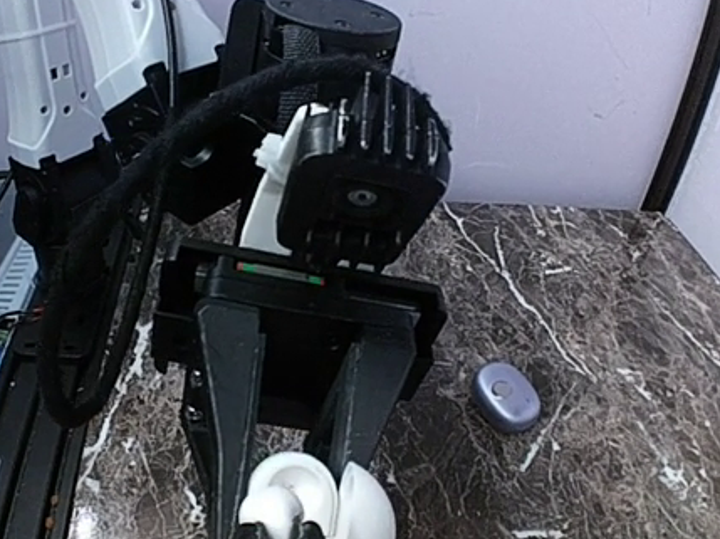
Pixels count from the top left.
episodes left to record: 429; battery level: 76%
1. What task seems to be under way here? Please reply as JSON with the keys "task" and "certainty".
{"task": "handling glossy white rounded pieces with a robotic gripper", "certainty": "moderate"}
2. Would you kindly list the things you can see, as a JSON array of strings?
["black two-fingered robotic gripper", "glossy white rounded pieces", "small rounded lavender object", "thick black cable", "white and black mechanical parts", "dark marble-patterned surface", "pale wall"]
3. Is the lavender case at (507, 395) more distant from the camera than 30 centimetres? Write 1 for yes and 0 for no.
1
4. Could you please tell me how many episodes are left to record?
There are 429 episodes left to record.
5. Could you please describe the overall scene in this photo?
A black robotic gripper with two fingers reaches down over a dark, marble-patterned surface with pale veins, with glossy white rounded pieces at its fingertips. A small rounded lavender object rests on the surface to the right. White and black mechanical parts and a thick black cable are on the left, and a pale wall stands behind.
